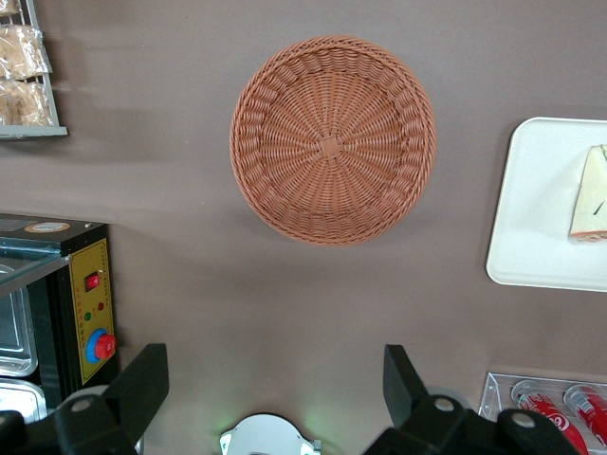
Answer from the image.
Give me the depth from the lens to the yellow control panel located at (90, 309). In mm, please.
~608mm
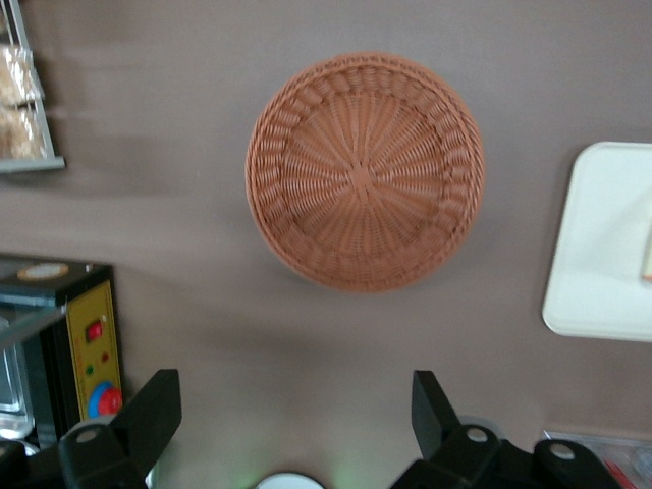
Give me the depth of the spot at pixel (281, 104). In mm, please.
~476mm
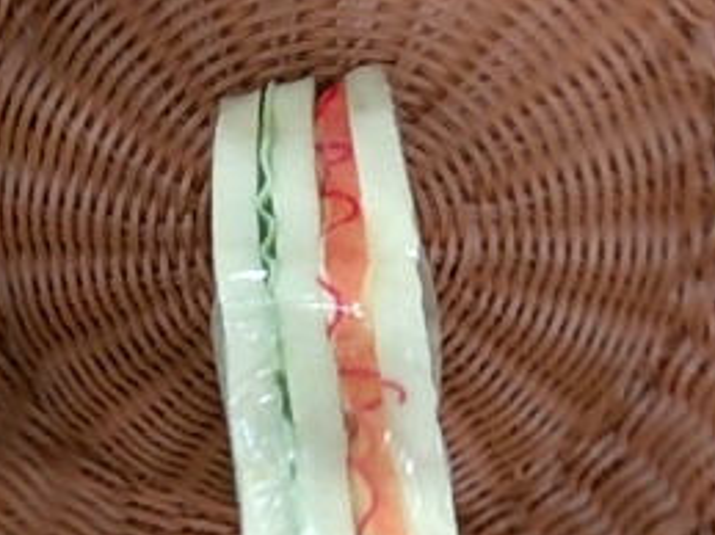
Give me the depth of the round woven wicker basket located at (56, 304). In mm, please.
~324mm
